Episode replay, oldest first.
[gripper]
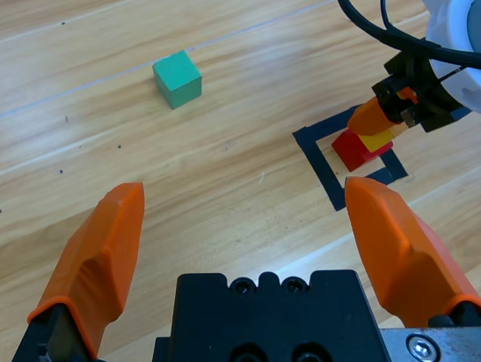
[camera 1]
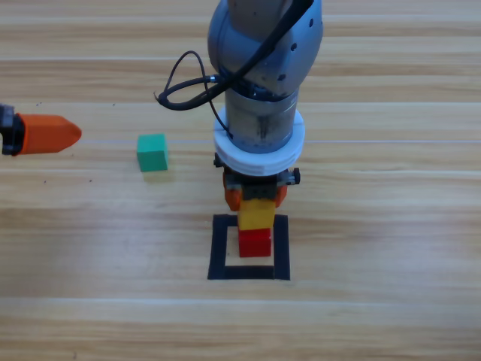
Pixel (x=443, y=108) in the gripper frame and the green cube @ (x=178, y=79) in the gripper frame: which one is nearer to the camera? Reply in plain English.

Weighing pixel (x=443, y=108) in the gripper frame against the green cube @ (x=178, y=79) in the gripper frame for camera distance, the nearer is pixel (x=443, y=108) in the gripper frame.

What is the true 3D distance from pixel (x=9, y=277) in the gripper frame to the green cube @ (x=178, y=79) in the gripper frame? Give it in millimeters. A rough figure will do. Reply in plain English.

The Euclidean distance from pixel (x=9, y=277) in the gripper frame to the green cube @ (x=178, y=79) in the gripper frame measures 263 mm.

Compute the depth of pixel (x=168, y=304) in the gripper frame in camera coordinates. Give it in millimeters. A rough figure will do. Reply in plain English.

Pixel (x=168, y=304) in the gripper frame appears at a camera distance of 340 mm.

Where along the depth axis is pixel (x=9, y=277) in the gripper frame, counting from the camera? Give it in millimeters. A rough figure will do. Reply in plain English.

The camera is separated from pixel (x=9, y=277) in the gripper frame by 329 mm.

